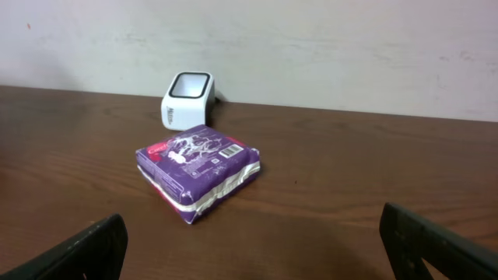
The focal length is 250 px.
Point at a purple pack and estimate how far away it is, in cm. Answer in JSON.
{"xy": [199, 164], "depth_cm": 31.0}
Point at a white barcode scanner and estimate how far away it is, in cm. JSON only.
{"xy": [187, 103], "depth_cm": 46.8}
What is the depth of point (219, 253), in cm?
27.2
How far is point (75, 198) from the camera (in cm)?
34.0
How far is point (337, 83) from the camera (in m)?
0.556
